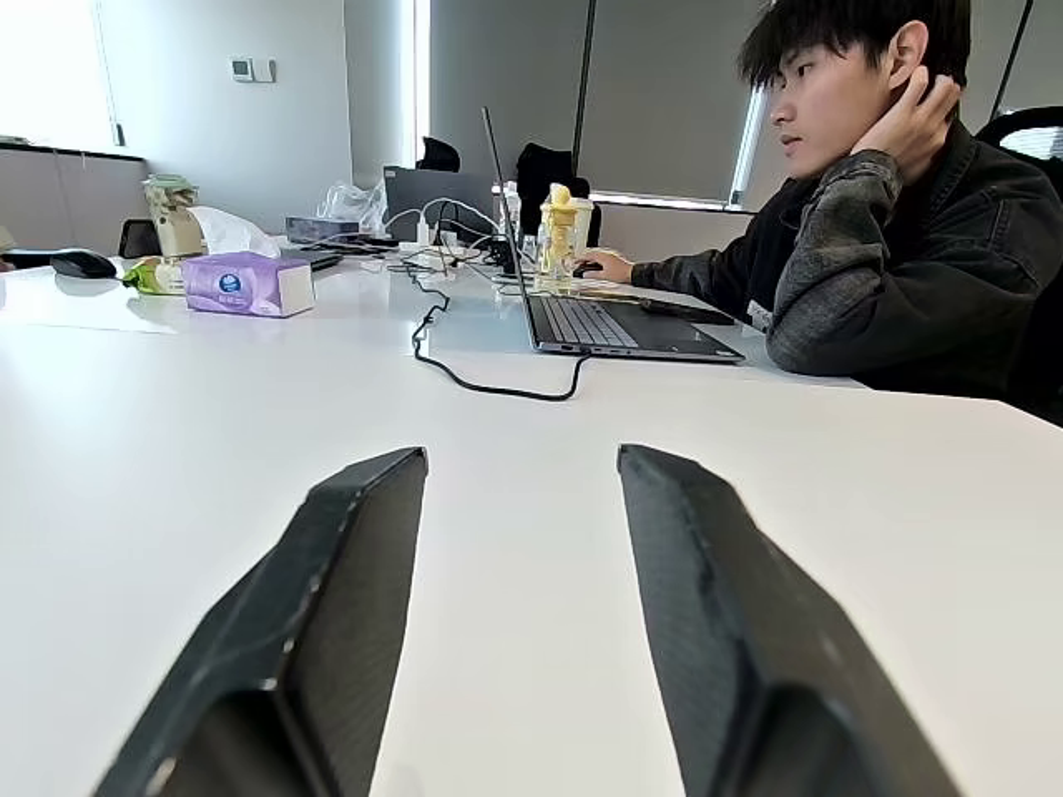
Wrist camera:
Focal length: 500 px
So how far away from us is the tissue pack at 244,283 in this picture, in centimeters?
64.7 centimeters.
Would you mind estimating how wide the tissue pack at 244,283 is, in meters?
0.077 meters, roughly.
